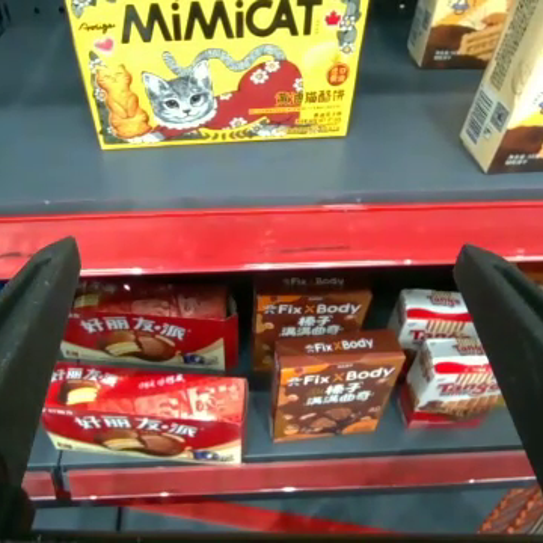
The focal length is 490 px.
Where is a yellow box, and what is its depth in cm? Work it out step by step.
Location: (208, 68)
Edges: (80, 75), (356, 75)
Size in pixels = 356 - 80 = 276 px
Physical size ~ 18.6 cm
Distance from the camera = focal length * physical size / size in pixels = 490 * 18.6 / 276 = 33.0 cm
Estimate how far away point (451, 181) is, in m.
0.348
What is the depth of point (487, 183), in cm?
34.6
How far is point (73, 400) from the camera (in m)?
0.551
